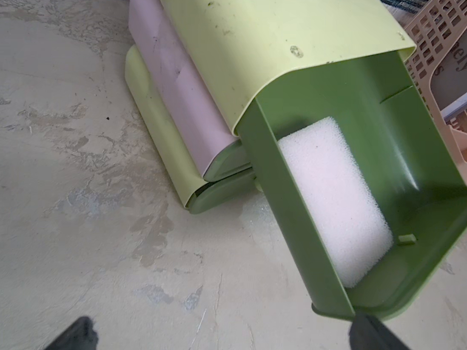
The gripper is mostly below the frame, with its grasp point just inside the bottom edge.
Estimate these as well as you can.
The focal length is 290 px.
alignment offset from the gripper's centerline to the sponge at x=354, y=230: Right: 9.4cm, then down: 4.8cm.
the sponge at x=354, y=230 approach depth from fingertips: 11.0cm.
